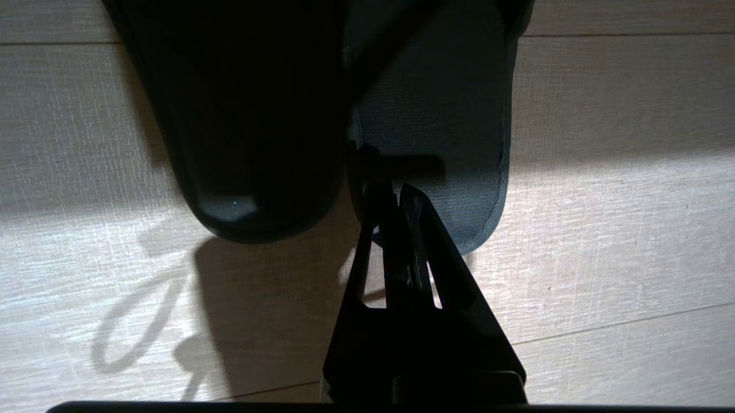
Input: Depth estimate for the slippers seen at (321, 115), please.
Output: That's 6.4 in.
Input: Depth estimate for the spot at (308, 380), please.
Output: That's 8.8 in.
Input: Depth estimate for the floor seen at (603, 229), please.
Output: That's 9.6 in.
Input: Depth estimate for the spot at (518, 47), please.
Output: That's 7.7 in.
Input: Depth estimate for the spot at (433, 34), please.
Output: That's 6.2 in.
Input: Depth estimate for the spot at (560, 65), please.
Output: That's 8.0 in.
